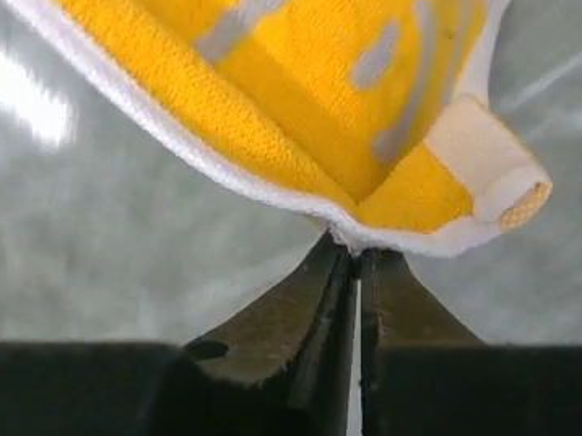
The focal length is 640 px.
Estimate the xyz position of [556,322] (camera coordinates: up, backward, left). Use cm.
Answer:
(-5.4, -31.6, -13.5)

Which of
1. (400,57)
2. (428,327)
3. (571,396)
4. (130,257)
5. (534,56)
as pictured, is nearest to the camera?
(571,396)

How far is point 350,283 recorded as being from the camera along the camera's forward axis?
0.111 m

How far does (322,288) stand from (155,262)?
8.33 inches

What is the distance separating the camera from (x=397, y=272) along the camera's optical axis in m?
0.107

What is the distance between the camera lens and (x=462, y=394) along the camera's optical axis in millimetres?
32

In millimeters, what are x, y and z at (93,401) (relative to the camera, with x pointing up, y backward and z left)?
(-9, -35, 10)

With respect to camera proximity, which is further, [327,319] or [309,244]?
[309,244]

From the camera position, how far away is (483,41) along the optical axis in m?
0.263

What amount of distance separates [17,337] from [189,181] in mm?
106

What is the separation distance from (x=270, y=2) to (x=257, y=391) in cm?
19.6

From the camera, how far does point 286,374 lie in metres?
0.065

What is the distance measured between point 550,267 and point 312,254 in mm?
226

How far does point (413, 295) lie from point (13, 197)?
240 mm

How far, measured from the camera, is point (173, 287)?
12.07 inches

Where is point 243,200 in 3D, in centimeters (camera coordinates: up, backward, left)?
(0.8, -29.5, 2.1)

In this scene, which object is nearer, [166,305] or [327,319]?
[327,319]

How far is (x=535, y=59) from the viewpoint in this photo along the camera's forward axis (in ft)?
0.908

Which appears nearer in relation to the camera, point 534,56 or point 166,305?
point 534,56

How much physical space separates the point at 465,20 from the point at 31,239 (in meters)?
0.210

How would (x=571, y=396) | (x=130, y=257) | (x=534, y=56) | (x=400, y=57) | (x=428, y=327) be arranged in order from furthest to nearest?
(x=130, y=257) → (x=534, y=56) → (x=400, y=57) → (x=428, y=327) → (x=571, y=396)

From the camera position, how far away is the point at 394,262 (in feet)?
0.373

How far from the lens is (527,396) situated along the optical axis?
0.032 meters
